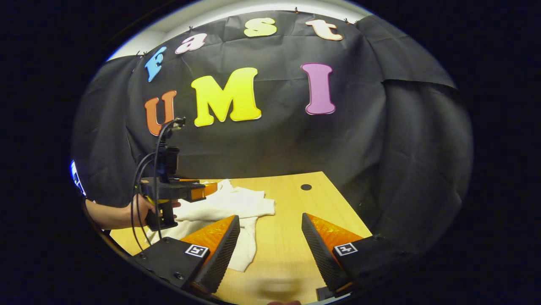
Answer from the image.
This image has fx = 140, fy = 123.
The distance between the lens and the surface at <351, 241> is 7 cm.
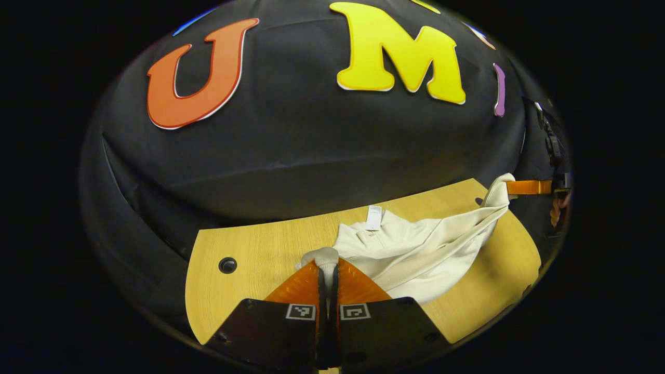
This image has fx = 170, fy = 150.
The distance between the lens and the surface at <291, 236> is 37 cm.
